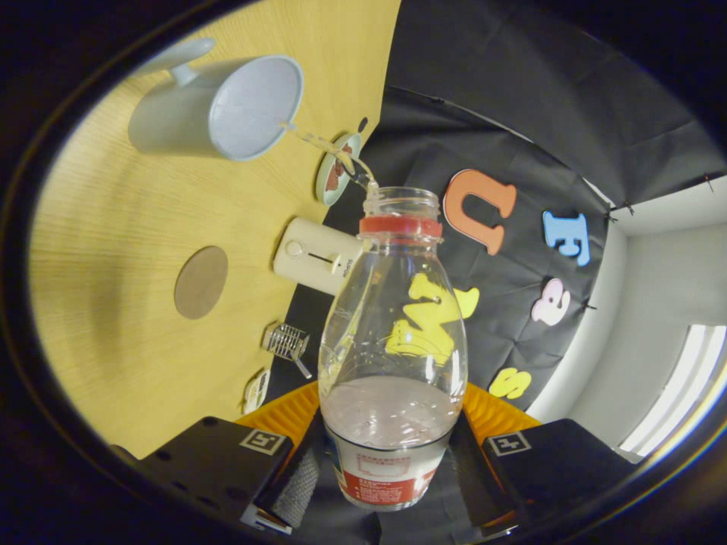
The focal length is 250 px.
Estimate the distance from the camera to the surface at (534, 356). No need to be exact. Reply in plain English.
The surface at (534, 356) has a depth from the camera of 935 mm.

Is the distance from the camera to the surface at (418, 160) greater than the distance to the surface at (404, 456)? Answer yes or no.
Yes

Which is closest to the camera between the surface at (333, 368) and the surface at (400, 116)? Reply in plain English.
Of the surface at (333, 368) and the surface at (400, 116), the shallower in depth is the surface at (333, 368).

